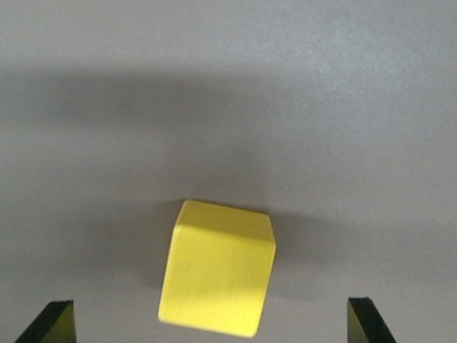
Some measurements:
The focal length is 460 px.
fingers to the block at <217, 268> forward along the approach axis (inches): 2.3
